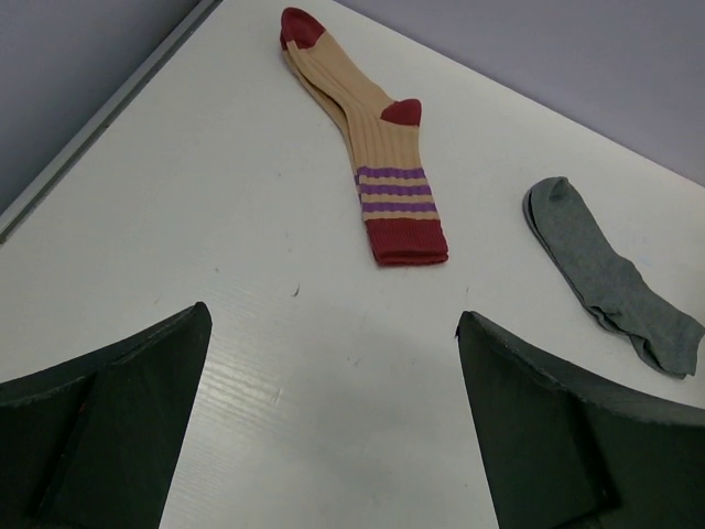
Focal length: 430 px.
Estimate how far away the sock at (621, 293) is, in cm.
43.0
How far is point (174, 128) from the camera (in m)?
0.410
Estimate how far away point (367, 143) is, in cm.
44.8
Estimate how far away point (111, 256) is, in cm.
34.6
